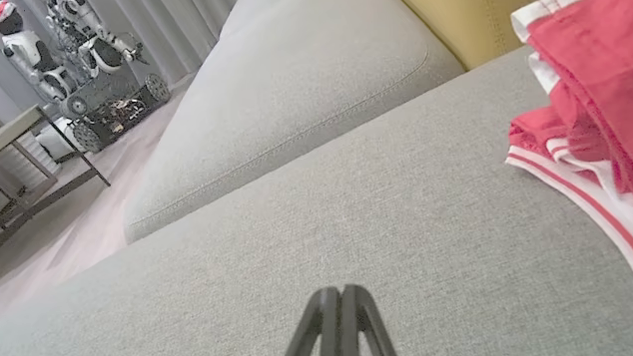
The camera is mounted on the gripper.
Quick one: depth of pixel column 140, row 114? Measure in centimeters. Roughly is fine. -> 344 cm
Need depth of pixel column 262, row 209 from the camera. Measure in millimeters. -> 424 mm
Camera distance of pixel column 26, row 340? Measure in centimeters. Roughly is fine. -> 47 cm
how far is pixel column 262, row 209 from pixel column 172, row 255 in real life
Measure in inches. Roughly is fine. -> 4 in
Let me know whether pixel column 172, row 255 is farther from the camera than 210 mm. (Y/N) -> Y
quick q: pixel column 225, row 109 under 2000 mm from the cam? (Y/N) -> Y
